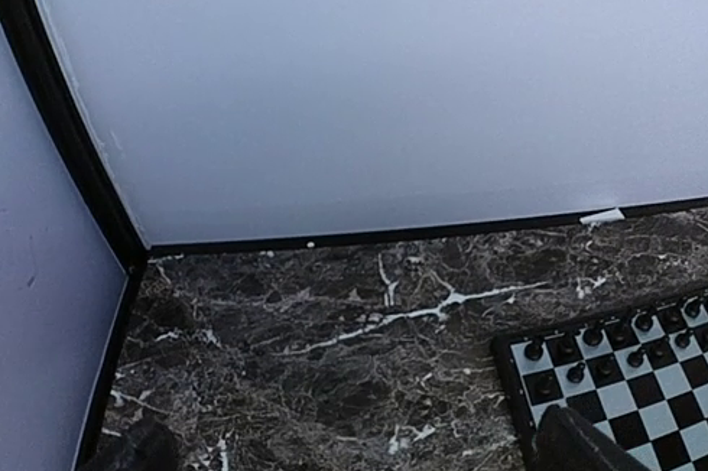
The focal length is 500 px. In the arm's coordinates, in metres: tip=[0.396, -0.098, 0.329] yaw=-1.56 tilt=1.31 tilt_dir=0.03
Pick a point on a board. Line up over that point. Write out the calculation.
Board: at (671, 376)
Going straight down, the gripper lands: below the image
Error right in the image ≈ 0.275 m
Error up in the image ≈ 0.134 m
Image right, in the arm's axes = (cos(yaw), sin(yaw)) = (cos(-1.56), sin(-1.56)) = (0.011, -1.000)
Image up, in the arm's axes = (-sin(yaw), cos(yaw)) = (1.000, 0.011)
Move = error right × image right + error up × image up = 0.275 × (0.011, -1.000) + 0.134 × (1.000, 0.011) = (0.137, -0.274) m
New position = tip + move = (0.396, -0.098) + (0.137, -0.274) = (0.533, -0.372) m
Distance to move = √(0.137² + (-0.274)²) = 0.306 m
Lined up before moving (within 0.02 m)? 0.306 ≥ 0.02, so no
